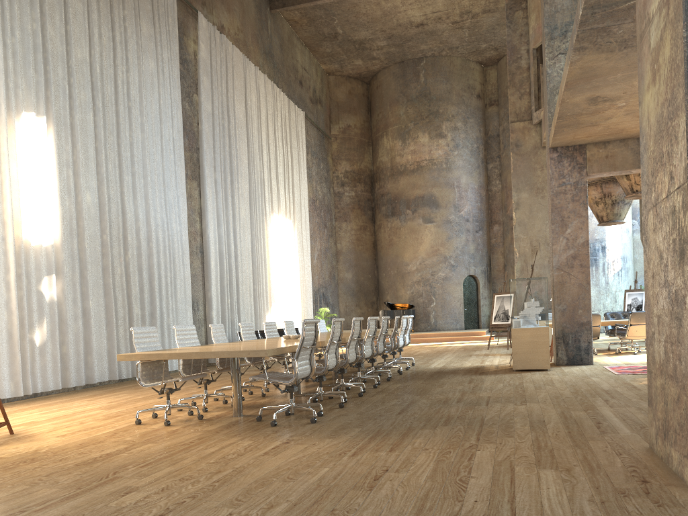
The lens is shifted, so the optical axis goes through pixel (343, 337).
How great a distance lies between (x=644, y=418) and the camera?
17.1ft

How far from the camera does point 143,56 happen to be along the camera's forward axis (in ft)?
39.8

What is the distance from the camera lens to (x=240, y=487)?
3627mm

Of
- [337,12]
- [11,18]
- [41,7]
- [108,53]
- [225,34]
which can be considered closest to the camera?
[11,18]

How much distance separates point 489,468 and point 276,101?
17820mm

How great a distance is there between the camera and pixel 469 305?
24857mm

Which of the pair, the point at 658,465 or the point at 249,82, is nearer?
the point at 658,465

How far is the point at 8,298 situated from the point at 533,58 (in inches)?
590

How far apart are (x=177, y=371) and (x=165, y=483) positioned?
9.75 meters

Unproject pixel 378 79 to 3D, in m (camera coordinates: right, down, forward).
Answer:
(1.49, -11.12, 25.42)

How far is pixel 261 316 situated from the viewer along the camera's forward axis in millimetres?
17211

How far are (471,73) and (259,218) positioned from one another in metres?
13.0

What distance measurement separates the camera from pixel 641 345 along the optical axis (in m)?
15.1

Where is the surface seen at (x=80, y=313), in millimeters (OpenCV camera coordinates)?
(-4479, -415, 10029)

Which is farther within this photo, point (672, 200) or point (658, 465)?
point (658, 465)

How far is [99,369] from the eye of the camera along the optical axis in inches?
414

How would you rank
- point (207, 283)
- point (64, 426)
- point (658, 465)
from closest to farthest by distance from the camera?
point (658, 465) → point (64, 426) → point (207, 283)

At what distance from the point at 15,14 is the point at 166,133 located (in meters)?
4.07

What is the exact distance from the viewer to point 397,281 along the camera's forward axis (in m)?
25.2

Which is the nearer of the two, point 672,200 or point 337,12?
point 672,200

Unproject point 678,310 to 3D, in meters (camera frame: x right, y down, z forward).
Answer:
(1.88, -0.16, 3.31)

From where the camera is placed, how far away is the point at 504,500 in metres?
3.15

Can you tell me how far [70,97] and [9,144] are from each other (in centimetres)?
182
